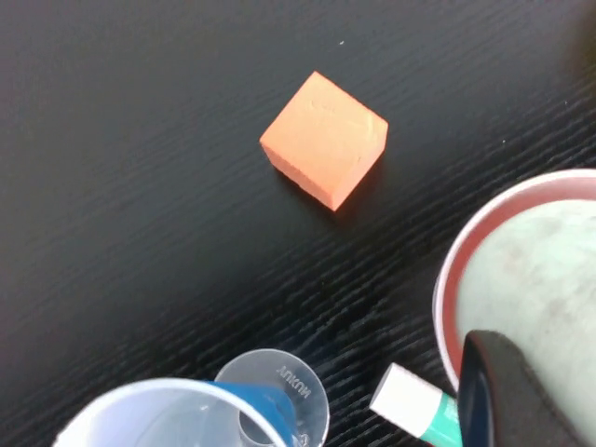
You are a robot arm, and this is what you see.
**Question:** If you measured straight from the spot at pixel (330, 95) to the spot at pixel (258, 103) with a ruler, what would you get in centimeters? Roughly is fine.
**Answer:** 6 centimetres

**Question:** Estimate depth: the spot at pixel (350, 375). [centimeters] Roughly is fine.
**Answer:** 24 centimetres

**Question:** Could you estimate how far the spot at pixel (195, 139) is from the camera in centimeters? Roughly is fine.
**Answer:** 27 centimetres

